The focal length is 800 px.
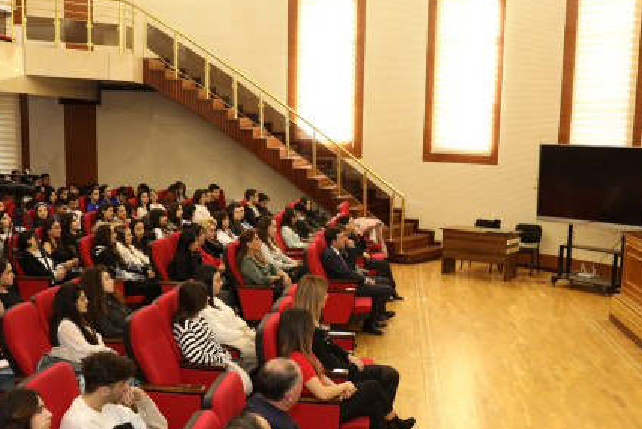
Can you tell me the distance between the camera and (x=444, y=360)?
6.81m

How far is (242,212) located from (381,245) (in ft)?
6.49

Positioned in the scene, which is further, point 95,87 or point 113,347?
point 95,87

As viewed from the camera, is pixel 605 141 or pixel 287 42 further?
pixel 287 42

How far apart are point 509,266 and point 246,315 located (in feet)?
17.1

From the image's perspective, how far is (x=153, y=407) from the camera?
12.2ft

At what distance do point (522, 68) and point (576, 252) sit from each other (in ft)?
9.28

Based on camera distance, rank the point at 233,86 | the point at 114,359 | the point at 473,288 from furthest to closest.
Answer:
the point at 233,86, the point at 473,288, the point at 114,359

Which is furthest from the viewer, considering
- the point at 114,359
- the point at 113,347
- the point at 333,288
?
the point at 333,288

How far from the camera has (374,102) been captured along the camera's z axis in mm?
13236

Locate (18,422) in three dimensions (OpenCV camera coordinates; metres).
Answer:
(-1.08, 0.74, 2.81)

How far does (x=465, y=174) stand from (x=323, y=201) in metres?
2.28

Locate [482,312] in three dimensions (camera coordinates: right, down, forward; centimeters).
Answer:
(179, 109, 879)

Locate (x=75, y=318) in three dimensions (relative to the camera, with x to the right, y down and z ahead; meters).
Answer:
(-1.37, 0.59, 4.48)

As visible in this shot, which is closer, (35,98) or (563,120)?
(563,120)

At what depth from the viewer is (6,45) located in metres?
11.1

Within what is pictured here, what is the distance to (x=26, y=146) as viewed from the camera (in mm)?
14689

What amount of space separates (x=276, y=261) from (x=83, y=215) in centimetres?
254

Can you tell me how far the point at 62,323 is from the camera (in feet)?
14.5

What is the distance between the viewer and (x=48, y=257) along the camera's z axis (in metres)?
6.91

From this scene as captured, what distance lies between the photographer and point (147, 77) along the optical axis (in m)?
12.9

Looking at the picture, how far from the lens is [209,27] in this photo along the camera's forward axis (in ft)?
45.5

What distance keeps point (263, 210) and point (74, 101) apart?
492cm
